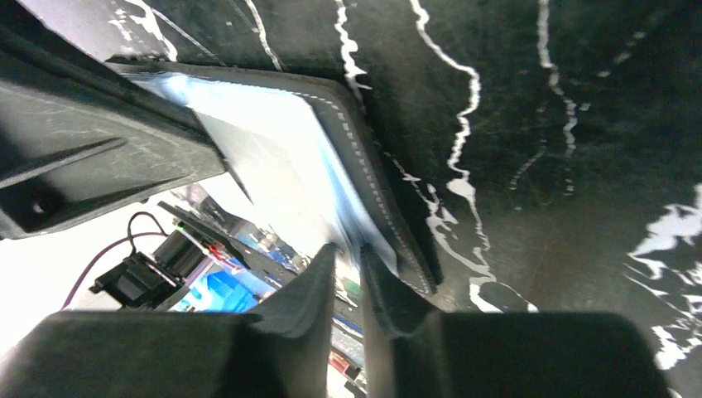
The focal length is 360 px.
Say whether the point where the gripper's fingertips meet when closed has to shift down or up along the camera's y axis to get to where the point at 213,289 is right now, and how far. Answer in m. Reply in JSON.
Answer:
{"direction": "down", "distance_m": 0.194}

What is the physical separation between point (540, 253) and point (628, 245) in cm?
2.1

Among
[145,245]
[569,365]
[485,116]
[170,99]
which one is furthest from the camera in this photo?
[145,245]

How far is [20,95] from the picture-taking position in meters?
0.11

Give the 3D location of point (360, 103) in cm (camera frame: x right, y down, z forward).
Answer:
(0.2, -2.4, 8.7)

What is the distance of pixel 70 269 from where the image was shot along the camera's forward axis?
0.68 meters

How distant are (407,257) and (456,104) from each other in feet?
0.22

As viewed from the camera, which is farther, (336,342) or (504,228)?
(336,342)

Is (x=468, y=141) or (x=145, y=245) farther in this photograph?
(x=145, y=245)

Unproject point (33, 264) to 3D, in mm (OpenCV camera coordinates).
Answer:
(-569, 111, 635)

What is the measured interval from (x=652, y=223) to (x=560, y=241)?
0.02m

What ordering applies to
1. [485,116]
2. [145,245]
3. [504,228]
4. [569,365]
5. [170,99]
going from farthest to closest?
[145,245]
[170,99]
[504,228]
[485,116]
[569,365]

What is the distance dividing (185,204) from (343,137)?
394 mm

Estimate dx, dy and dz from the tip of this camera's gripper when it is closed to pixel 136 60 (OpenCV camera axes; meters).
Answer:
(-0.090, -0.079, 0.002)

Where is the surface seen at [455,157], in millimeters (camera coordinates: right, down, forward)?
(24, -10, 81)

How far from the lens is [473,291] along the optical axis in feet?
0.43

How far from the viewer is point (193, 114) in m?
0.14

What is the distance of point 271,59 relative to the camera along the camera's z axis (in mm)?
94

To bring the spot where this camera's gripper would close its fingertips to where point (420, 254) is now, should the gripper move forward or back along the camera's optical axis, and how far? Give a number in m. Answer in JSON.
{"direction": "back", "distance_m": 0.023}

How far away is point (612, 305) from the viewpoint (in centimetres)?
9.0

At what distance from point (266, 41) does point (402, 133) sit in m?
0.04

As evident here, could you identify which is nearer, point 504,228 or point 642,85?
point 642,85

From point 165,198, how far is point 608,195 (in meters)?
0.58

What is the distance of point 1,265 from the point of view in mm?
601

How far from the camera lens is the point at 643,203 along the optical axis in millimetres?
62

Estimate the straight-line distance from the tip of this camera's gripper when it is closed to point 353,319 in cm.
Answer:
22.0

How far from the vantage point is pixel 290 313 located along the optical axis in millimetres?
77
